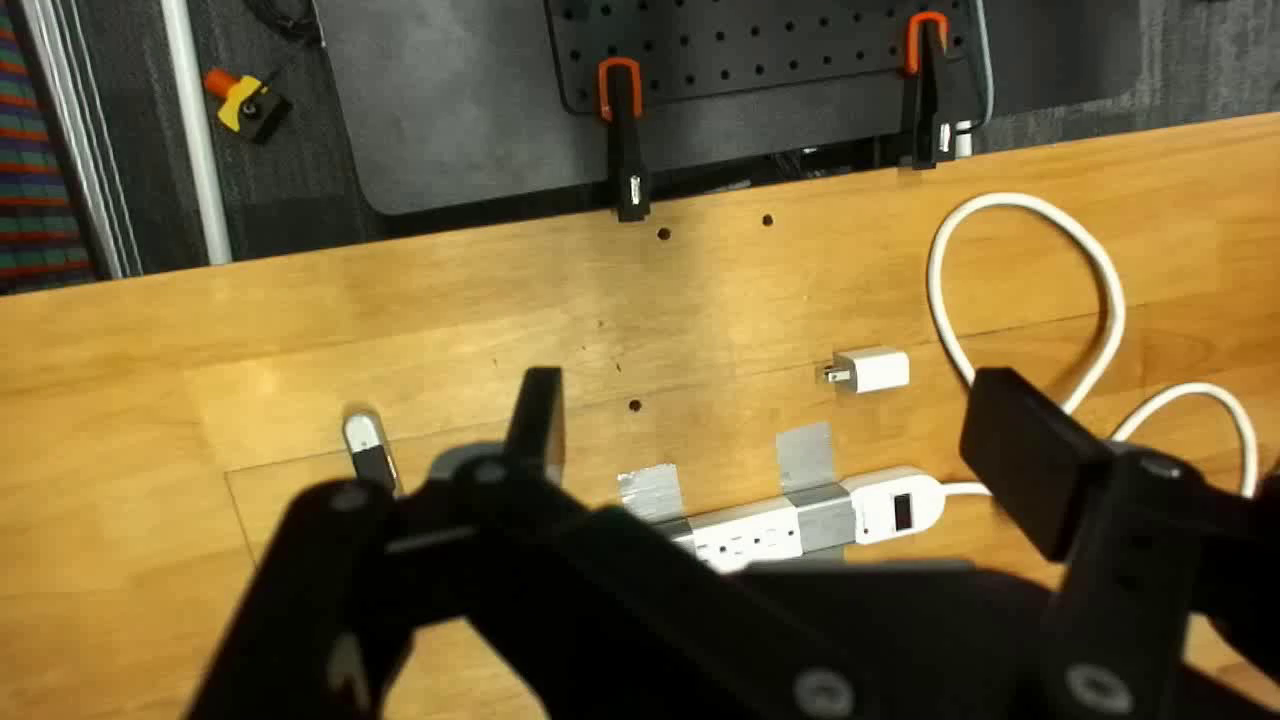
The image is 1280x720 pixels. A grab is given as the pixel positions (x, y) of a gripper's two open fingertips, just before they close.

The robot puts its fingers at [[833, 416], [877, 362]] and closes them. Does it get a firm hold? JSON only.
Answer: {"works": false, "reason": "finger_hits_object"}

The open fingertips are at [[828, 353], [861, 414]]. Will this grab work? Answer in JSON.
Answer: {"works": false, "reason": "slips"}

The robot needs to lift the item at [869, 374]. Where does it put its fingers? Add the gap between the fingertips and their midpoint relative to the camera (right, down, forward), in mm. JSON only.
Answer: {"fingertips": [[864, 338], [870, 395]], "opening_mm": 48, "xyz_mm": [179, 2, 587]}

